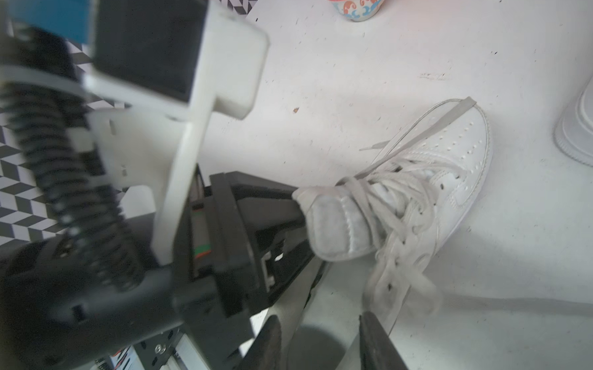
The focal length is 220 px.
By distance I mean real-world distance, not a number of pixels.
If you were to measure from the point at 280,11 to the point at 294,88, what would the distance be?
0.818 feet

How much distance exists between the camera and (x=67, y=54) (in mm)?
69

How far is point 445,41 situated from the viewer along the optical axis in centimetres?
29.8

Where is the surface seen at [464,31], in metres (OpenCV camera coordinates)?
(0.219, -0.187, 0.293)

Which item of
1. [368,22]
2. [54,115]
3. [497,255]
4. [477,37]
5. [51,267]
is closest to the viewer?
[54,115]

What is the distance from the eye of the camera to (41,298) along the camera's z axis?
8.4cm

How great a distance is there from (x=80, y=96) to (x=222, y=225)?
0.06 meters

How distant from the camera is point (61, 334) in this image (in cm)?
8.5

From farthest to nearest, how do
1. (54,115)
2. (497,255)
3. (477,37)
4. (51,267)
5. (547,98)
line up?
(477,37) > (547,98) > (497,255) > (51,267) > (54,115)

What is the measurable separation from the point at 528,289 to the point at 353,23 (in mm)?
412

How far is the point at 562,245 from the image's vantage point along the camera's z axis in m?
0.17

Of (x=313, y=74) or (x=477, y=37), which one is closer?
(x=477, y=37)

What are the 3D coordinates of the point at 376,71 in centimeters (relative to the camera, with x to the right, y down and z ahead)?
(11.6, -15.2, 32.7)

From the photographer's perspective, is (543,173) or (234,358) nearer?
(234,358)

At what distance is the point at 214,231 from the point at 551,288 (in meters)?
0.25

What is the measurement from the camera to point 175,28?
0.220 ft

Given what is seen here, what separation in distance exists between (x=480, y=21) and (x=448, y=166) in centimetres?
24.9

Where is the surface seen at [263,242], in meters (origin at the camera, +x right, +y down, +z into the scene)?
(-0.016, 0.027, 0.110)

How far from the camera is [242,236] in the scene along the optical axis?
0.299 ft

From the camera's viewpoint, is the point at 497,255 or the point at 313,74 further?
the point at 313,74

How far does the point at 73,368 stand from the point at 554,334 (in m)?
0.29

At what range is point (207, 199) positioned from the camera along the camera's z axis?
0.11 m

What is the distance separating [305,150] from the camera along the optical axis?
0.32m
